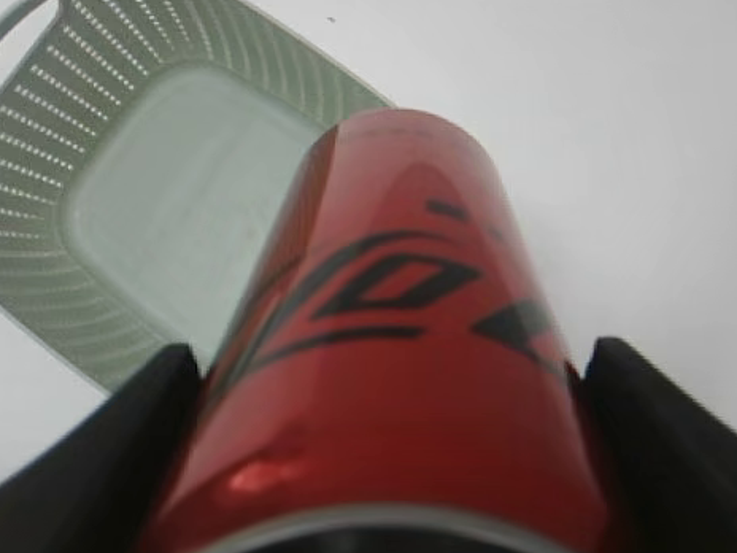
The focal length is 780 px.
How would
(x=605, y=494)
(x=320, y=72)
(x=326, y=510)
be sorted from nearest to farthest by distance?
1. (x=326, y=510)
2. (x=605, y=494)
3. (x=320, y=72)

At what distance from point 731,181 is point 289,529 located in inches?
14.03

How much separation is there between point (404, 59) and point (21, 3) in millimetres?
196

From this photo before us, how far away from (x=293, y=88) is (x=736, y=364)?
0.811 feet

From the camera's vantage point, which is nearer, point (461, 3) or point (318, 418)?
point (318, 418)

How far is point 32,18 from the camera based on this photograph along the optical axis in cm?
41.5

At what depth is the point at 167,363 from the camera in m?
0.11

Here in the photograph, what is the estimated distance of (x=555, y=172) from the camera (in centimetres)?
37.8

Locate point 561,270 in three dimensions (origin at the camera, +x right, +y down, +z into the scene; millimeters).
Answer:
(94, -3, 375)

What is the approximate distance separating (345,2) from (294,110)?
6.8 centimetres

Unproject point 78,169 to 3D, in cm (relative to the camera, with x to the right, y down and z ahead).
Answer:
(-13.9, -5.2, 38.2)

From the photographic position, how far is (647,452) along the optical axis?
93 mm

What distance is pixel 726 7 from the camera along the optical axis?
37.1cm

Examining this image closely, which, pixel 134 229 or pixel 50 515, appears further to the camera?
pixel 134 229

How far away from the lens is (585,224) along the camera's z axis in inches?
14.76

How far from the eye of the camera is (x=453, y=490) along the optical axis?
0.07m

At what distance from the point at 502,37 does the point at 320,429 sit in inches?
13.60

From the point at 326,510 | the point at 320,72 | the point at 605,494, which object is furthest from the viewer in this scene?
the point at 320,72

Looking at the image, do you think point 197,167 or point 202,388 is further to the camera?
point 197,167

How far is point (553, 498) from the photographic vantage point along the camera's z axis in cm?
7.5

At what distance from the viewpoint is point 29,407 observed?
0.40 metres

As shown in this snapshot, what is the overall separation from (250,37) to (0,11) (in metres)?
0.15

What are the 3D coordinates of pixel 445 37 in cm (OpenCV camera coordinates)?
(3.9, -12.1, 38.9)
